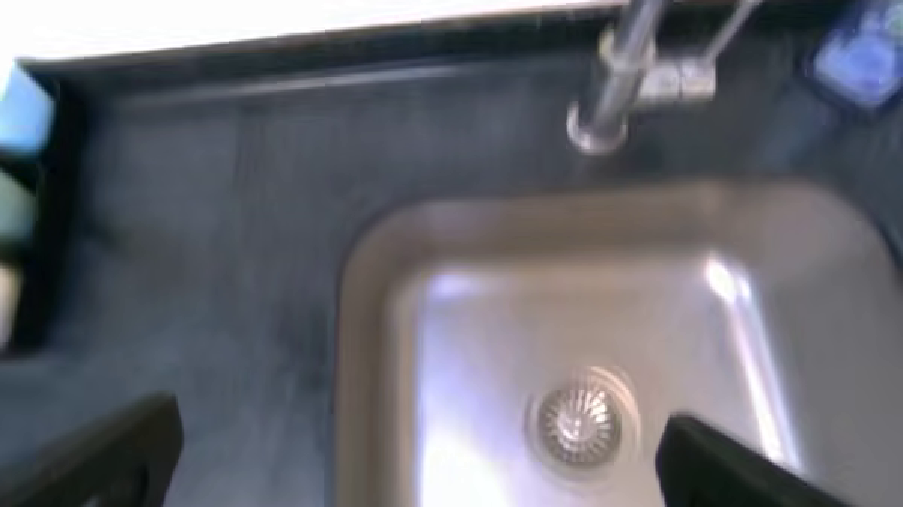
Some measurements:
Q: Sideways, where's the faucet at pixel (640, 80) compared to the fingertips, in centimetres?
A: That's 14.6 centimetres to the right.
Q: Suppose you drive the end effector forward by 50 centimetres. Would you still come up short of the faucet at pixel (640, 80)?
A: No
